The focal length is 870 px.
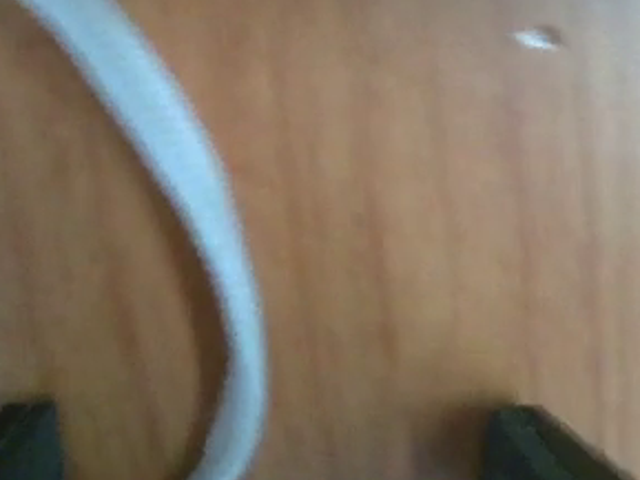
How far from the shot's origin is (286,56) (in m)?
0.084

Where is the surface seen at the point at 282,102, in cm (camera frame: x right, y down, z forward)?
(-0.4, -1.4, 8.5)

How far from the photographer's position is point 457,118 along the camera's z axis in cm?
8.7

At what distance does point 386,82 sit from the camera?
0.279 feet

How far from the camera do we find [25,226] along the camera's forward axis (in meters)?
0.089

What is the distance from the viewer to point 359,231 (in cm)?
9.0

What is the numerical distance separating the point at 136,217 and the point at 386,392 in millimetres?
33

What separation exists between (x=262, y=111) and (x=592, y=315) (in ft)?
0.135

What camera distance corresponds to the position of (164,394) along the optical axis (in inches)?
3.78

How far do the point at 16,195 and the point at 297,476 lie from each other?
0.044m

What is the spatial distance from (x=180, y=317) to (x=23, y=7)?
0.117 ft

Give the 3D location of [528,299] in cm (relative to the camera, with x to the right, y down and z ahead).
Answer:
(2.2, 0.6, 9.4)

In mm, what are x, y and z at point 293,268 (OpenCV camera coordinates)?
(-3, 3, 91)

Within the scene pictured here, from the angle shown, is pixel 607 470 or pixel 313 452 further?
pixel 313 452

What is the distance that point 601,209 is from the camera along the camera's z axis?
91mm

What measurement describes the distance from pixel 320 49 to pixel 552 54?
0.023 metres

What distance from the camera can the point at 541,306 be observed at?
0.309ft

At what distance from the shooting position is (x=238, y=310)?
9.1cm

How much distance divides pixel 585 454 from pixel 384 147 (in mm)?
34
